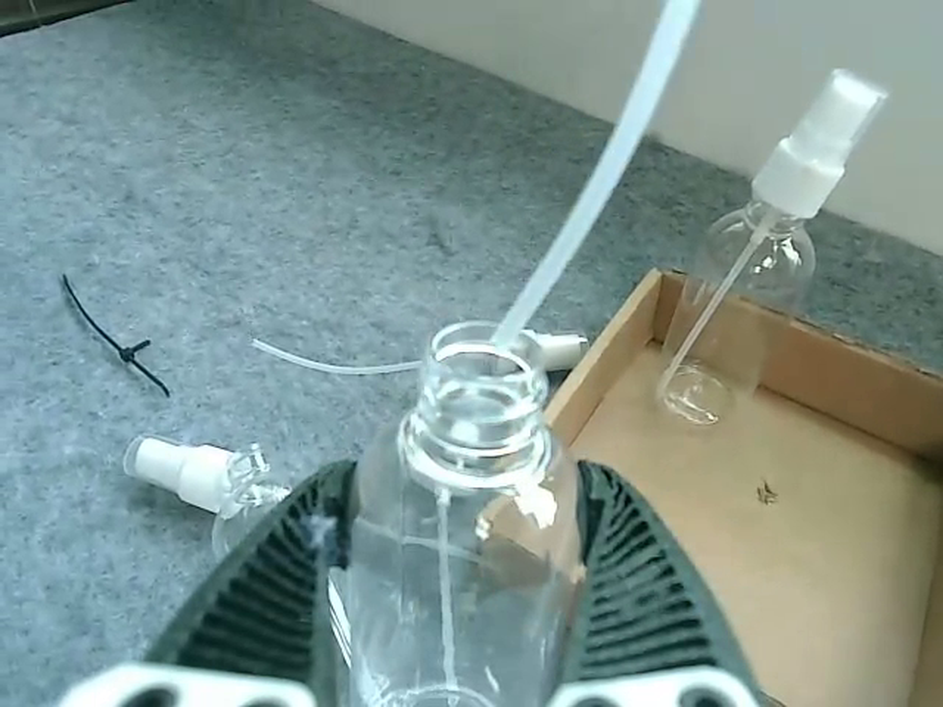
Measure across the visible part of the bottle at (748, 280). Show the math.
Real size ≈ 14.6 cm
Edge pixels: (692, 421), (831, 74)
Size in the image = √((831 - 692)² + (421 - 74)²) = 374 px
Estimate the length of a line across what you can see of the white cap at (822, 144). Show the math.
Real size ≈ 1.8 cm
Edge pixels: (798, 128), (845, 160)
Size in the image = √((845 - 798)² + (160 - 128)²) = 57 px
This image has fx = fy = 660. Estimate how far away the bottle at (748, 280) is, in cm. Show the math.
Depth = focal length × real size / size in the image = 660 × 14.6 / 374 = 25.8 cm
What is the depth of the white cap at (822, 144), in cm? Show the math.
Depth = focal length × real size / size in the image = 660 × 1.8 / 57 = 20.8 cm
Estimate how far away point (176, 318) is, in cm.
32.2
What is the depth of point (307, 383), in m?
0.298
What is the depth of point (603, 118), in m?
0.488
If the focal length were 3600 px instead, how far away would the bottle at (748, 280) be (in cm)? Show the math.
Depth = focal length × real size / size in the image = 3600 × 14.6 / 374 = 140.5 cm
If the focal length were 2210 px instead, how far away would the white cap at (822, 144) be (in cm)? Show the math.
Depth = focal length × real size / size in the image = 2210 × 1.8 / 57 = 69.8 cm
